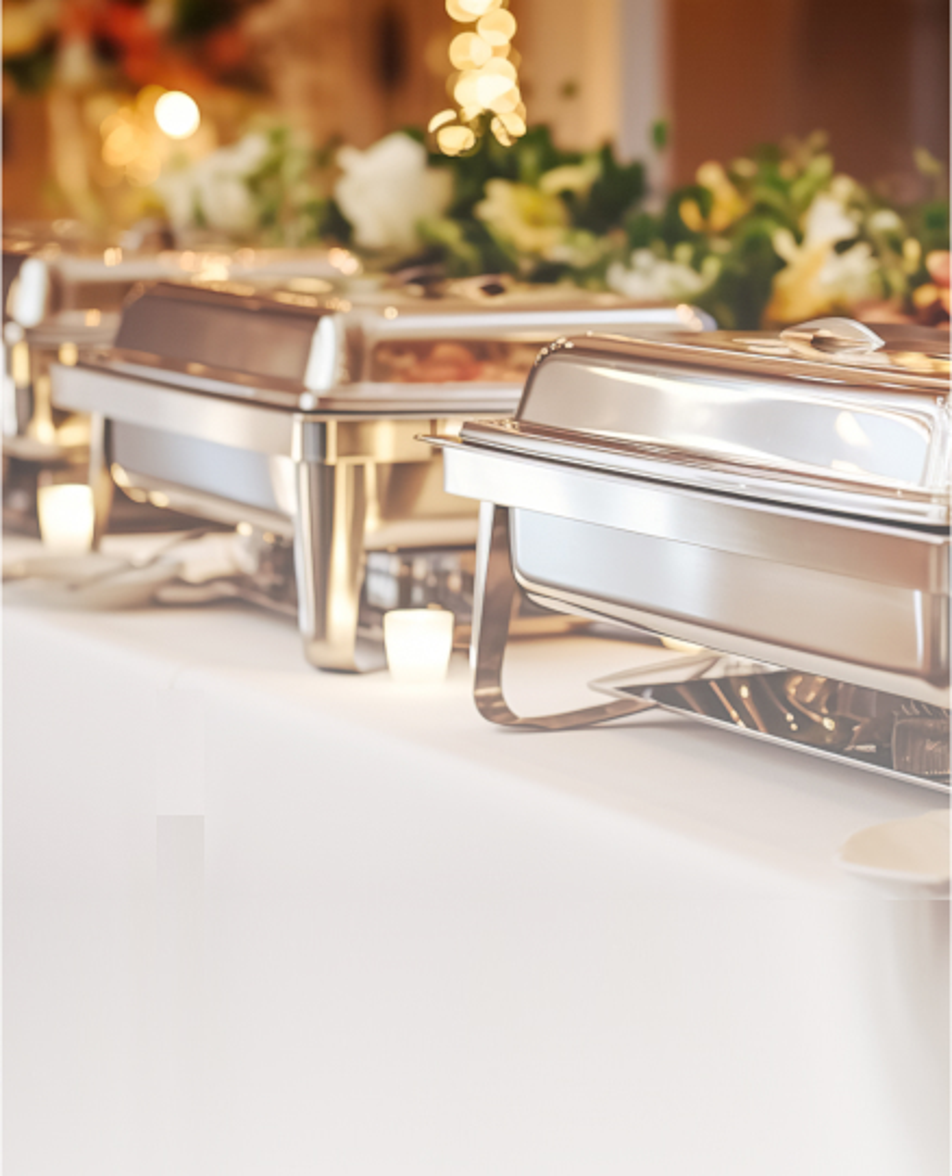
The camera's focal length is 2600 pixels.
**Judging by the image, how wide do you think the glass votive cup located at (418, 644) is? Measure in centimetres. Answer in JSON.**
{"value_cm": 5.9}

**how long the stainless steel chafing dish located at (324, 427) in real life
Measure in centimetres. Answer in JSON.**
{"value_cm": 56.0}

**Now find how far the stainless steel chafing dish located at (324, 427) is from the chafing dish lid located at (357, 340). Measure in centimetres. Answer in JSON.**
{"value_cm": 9.4}

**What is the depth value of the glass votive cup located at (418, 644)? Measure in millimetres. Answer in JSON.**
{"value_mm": 2334}

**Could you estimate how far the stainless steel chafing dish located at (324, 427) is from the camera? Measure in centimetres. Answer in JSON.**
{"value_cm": 233.4}

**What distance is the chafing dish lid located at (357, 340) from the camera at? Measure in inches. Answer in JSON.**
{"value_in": 93.4}

